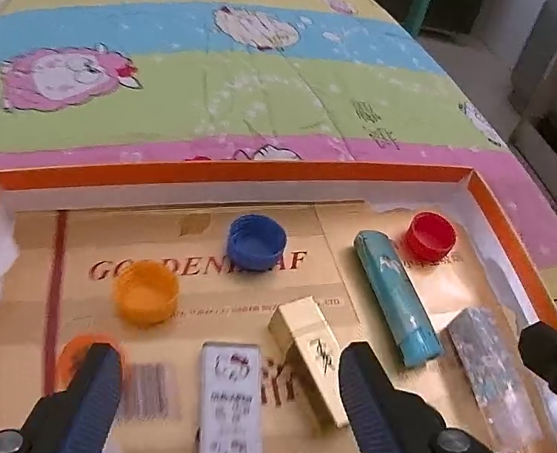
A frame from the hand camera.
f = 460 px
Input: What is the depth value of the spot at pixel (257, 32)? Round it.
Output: The camera is 44 cm from the spot at pixel (257, 32).
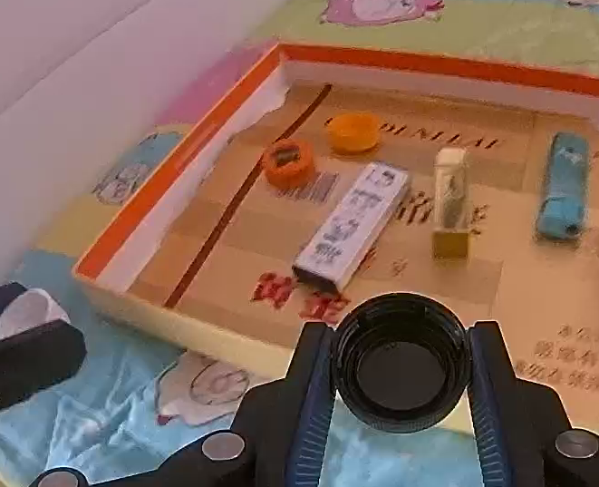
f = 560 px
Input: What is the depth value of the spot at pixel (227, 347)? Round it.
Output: The camera is 23 cm from the spot at pixel (227, 347).
